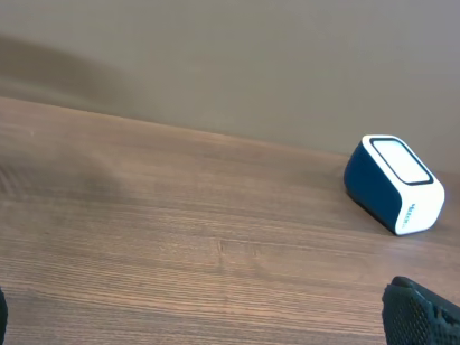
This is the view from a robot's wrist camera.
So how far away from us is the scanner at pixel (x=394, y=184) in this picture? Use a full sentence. From the viewpoint of this photo, the scanner at pixel (x=394, y=184) is 0.450m away.
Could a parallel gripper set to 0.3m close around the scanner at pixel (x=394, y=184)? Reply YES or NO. YES
